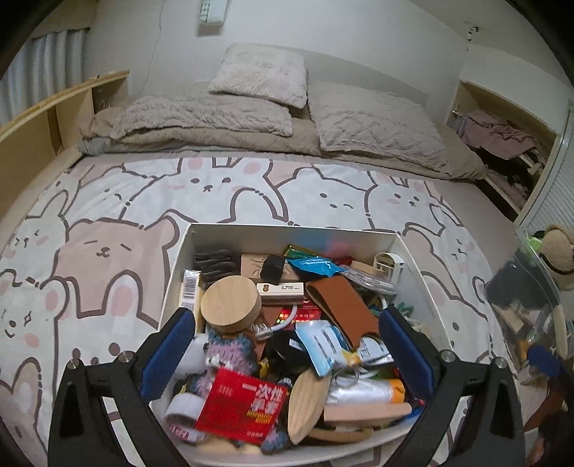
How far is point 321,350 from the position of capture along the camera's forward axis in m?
0.190

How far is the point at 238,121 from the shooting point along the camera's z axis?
649 mm

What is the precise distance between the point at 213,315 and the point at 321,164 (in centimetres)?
57.6

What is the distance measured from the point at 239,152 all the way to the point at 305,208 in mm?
335

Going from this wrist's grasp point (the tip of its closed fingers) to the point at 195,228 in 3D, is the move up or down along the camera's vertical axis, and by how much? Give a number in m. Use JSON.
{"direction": "up", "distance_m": 0.058}

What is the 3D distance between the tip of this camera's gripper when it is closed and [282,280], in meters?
0.135

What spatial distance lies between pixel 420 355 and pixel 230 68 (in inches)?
37.75

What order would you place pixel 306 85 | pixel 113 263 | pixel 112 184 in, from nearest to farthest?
pixel 113 263 → pixel 112 184 → pixel 306 85

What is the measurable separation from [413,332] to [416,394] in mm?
29

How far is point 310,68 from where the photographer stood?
0.823 meters

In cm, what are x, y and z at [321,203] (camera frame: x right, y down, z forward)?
(9.2, -10.5, 53.3)

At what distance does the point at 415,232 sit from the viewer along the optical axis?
51.2cm

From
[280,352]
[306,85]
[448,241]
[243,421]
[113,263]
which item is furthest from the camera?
[306,85]

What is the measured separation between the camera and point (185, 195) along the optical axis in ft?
1.572

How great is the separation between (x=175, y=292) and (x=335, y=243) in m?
0.221

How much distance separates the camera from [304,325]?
217mm

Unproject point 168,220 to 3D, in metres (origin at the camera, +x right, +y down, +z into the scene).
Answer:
(-0.246, -0.054, 0.418)

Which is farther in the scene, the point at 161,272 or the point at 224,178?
the point at 224,178

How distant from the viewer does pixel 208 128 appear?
2.061 feet

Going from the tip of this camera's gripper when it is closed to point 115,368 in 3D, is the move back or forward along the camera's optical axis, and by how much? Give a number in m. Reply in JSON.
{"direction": "back", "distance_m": 0.076}

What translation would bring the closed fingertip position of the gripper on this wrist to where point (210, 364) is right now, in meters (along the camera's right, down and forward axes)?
(-0.058, 0.059, 0.020)

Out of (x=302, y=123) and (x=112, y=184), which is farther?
(x=302, y=123)

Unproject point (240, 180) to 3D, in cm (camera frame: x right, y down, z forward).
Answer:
(-11.3, -17.0, 54.6)

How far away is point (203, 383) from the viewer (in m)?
0.167

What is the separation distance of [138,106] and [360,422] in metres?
0.962

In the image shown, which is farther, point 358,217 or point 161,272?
point 358,217

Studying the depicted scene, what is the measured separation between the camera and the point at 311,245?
1.019 feet
